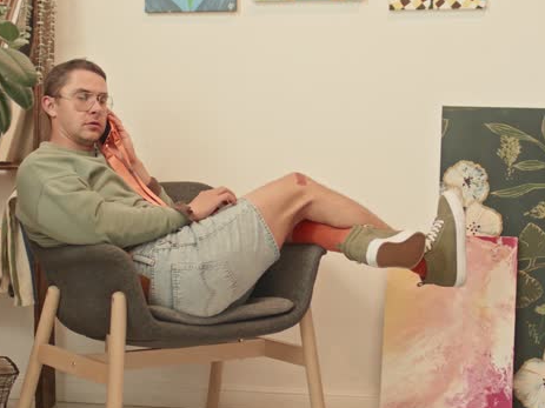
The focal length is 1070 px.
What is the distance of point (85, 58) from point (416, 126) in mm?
1224

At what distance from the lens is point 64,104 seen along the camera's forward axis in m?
3.30

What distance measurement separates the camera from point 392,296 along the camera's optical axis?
3708 millimetres

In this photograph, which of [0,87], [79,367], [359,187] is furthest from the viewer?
[359,187]

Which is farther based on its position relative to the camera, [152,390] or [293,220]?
[152,390]

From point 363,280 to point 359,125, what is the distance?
1.81ft

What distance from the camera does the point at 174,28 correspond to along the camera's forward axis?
3839 millimetres

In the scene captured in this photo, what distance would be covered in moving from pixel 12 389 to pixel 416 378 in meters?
1.50

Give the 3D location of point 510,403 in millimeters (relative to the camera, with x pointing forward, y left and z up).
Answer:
(3585, -796, -670)

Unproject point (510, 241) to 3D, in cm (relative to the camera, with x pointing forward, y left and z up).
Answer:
(366, -81, -13)

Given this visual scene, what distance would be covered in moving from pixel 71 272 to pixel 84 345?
991mm

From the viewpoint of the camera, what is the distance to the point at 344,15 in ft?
12.4

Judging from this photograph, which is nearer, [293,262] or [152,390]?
[293,262]

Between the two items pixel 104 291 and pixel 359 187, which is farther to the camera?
pixel 359 187

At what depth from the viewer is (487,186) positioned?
12.2 ft

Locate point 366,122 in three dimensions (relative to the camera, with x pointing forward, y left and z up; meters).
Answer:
(3.77, -0.33, 0.29)

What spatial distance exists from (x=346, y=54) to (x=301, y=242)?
0.82 m

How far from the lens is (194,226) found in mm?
3161

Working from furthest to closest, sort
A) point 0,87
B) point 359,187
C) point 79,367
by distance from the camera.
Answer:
point 359,187 > point 79,367 > point 0,87

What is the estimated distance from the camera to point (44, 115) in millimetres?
3699

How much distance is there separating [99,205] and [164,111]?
2.94 feet

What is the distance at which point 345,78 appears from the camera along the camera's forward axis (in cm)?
378

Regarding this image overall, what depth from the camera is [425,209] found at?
3.76 meters
